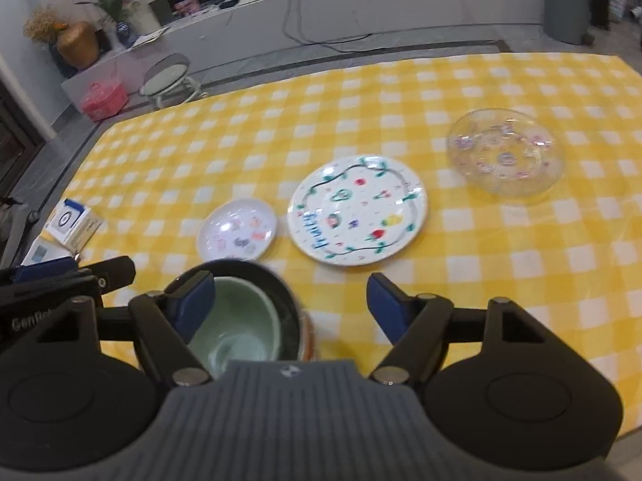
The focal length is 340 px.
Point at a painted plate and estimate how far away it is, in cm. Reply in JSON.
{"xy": [356, 211], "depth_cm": 35.6}
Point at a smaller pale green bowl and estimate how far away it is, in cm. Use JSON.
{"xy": [242, 328], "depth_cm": 24.3}
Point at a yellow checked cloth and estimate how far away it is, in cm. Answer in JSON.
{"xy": [576, 256], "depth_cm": 23.9}
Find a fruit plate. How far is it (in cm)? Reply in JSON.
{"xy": [501, 150], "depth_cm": 35.1}
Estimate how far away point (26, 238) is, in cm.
135.7
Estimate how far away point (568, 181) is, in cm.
29.2
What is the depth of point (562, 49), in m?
1.09
